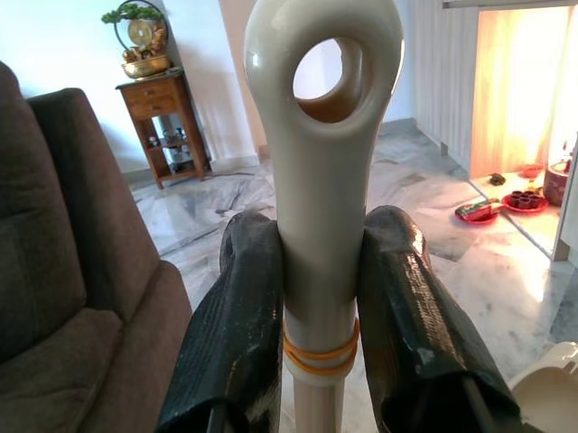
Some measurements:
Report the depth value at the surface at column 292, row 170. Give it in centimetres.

7.2 cm.

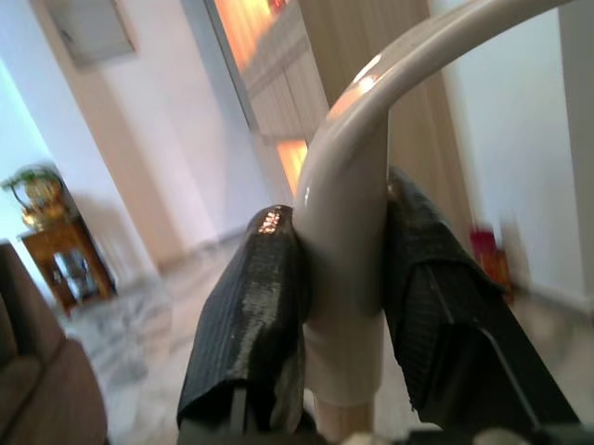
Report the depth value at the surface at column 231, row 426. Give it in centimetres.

8.9 cm.

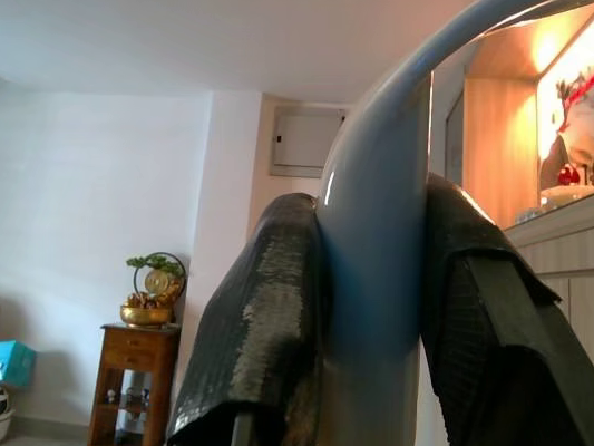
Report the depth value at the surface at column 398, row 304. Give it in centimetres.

7.9 cm.

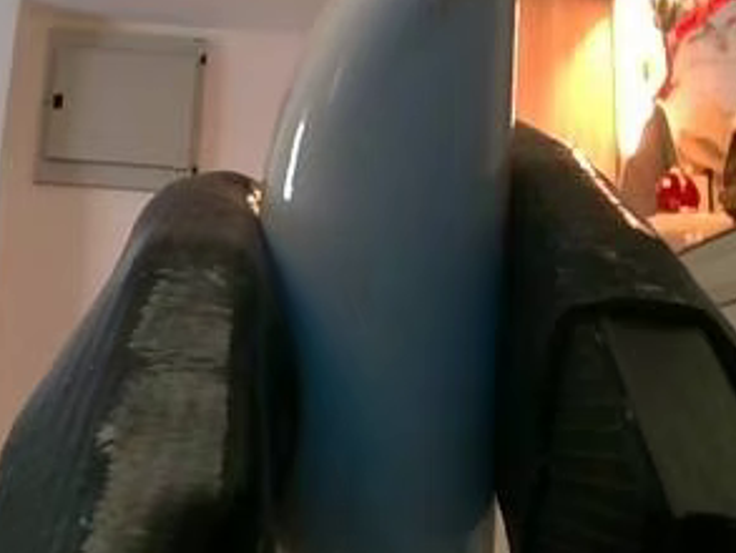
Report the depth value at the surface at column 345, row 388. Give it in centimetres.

8.1 cm.

